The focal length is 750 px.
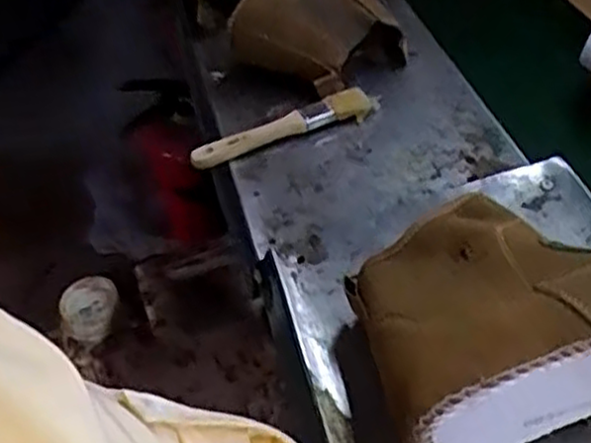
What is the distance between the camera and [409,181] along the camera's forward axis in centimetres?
60.6

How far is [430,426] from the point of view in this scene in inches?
14.65

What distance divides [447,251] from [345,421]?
0.120 metres

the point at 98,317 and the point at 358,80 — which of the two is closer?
the point at 358,80

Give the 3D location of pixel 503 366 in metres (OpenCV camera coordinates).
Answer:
(0.102, 0.071, 0.363)

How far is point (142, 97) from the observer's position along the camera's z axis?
3.628 ft

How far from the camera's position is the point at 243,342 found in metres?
1.018

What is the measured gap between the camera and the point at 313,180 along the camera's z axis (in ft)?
2.064

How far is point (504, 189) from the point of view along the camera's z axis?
1.802ft

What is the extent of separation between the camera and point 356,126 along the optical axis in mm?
676

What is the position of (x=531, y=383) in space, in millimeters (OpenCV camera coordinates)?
(117, 80, 369)

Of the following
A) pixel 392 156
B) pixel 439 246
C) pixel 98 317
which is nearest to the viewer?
pixel 439 246

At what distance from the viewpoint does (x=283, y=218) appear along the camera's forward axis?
602 mm

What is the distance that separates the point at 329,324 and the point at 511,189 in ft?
0.562

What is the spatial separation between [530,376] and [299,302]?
187 mm

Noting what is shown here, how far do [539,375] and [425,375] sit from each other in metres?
0.056

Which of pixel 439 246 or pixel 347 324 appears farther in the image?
pixel 347 324

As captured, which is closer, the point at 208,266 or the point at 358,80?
the point at 358,80

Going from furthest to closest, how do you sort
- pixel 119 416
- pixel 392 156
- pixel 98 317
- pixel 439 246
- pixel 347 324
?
pixel 98 317, pixel 392 156, pixel 347 324, pixel 439 246, pixel 119 416

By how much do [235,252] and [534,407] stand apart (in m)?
0.626

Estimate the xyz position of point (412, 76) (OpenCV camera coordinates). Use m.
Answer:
(0.112, -0.139, 0.717)

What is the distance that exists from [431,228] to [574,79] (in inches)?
12.17

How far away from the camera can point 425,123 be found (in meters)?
0.654
